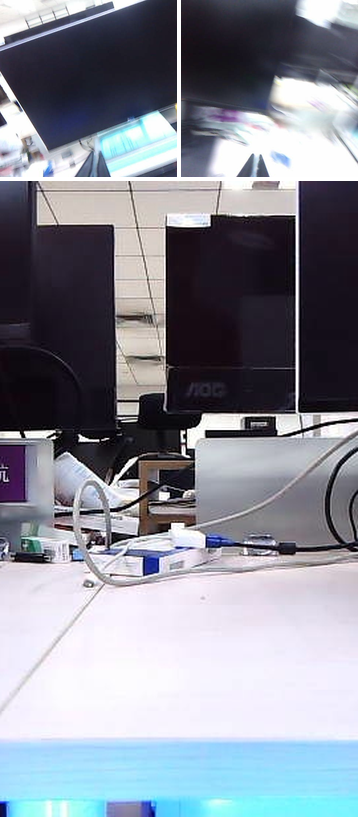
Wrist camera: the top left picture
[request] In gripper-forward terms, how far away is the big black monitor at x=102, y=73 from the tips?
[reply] Roughly 33.8 centimeters
